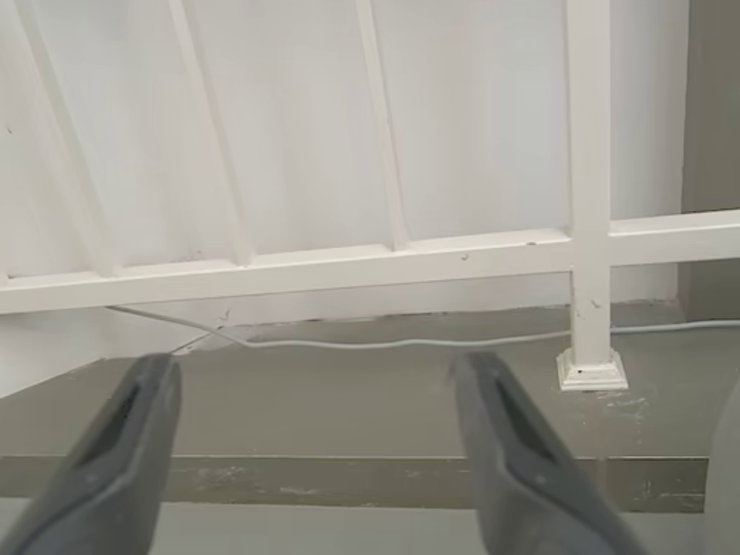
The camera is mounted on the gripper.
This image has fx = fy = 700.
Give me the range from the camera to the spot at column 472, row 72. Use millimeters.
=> 954 mm.
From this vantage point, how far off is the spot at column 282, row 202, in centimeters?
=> 106.8 cm.
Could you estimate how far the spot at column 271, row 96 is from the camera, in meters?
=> 1.001 m.
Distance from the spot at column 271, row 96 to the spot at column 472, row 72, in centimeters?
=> 28.2 cm.
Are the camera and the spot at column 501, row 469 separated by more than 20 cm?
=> No.
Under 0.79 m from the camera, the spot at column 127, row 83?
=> No.
